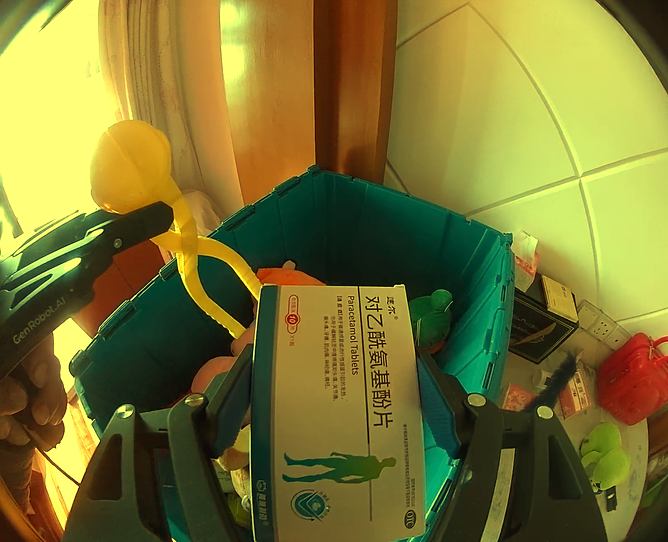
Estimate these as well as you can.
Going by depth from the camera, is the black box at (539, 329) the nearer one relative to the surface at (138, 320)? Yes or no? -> no
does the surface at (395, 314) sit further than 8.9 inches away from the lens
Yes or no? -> no
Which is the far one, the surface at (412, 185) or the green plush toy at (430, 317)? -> the surface at (412, 185)
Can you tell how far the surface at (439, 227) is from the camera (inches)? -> approx. 16.8 inches
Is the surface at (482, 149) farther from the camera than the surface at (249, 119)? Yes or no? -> no
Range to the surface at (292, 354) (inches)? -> approx. 3.9 inches
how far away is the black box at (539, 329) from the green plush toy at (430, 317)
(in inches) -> approx. 12.0 inches
